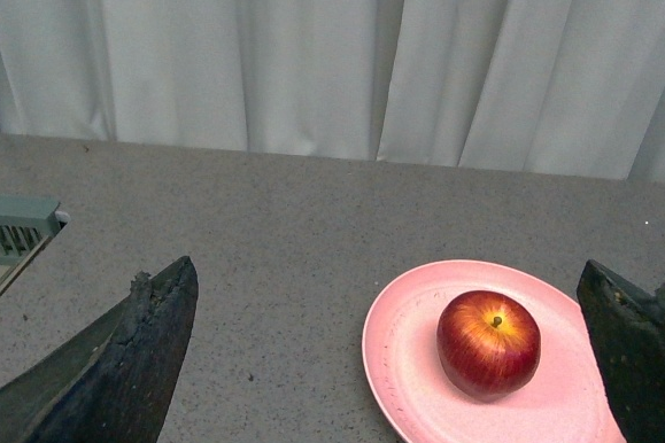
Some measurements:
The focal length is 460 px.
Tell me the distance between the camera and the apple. Looks like 34.8 cm.
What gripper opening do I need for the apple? Just about 7.7 cm.
